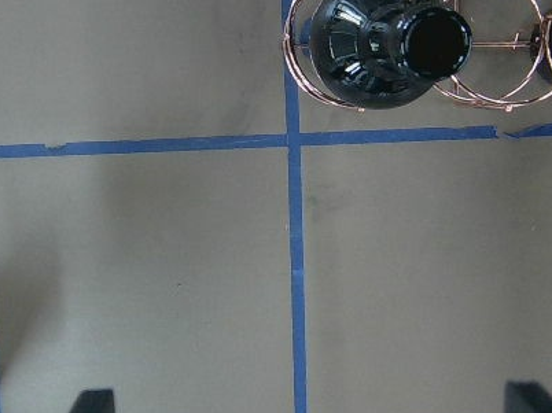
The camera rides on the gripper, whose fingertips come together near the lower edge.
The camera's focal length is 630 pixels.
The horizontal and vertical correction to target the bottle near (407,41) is 2 in right and 4 in up.
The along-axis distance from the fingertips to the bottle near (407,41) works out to 3 in.
